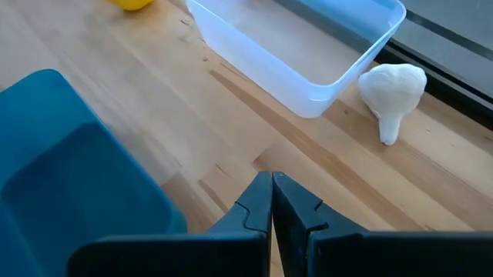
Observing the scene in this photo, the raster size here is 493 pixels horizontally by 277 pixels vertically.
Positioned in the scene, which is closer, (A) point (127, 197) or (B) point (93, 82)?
(A) point (127, 197)

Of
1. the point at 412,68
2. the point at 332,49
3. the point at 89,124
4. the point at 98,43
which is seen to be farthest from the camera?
the point at 98,43

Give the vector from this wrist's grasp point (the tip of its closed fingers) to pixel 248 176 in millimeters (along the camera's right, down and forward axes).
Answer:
(-13, 16, 120)

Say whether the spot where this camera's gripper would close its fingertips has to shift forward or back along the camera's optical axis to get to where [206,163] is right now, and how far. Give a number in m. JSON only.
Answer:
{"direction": "forward", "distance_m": 0.127}

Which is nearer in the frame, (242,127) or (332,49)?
(242,127)

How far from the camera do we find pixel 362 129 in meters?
0.24

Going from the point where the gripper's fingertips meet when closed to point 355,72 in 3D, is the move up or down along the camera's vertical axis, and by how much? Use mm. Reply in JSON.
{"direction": "up", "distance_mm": 78}

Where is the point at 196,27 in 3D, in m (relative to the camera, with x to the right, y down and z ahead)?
(-0.069, -0.140, 0.314)

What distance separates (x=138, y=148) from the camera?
9.69 inches

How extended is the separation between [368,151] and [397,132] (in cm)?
3.2

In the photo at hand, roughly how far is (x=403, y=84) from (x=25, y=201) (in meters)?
0.35

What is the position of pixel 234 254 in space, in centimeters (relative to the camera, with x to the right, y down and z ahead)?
(-0.2, 1.6, 3.4)

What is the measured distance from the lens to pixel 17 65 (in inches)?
11.88

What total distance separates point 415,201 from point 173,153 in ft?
0.73

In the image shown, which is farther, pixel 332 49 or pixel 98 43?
pixel 98 43

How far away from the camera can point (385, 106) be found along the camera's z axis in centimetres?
22.3

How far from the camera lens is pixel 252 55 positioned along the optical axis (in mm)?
228

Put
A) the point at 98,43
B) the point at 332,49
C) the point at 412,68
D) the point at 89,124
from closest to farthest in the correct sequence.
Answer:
the point at 412,68 → the point at 89,124 → the point at 332,49 → the point at 98,43

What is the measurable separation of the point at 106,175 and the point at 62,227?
54mm

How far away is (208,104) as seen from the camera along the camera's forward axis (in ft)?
0.87

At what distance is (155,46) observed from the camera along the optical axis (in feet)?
1.00

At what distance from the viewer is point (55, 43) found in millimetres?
314

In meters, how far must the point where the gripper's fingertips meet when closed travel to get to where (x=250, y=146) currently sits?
0.13

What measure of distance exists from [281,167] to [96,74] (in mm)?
240

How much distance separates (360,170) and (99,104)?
0.28 m

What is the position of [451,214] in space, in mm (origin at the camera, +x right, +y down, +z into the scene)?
(167, 63, 207)

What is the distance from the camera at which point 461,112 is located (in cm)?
24.5
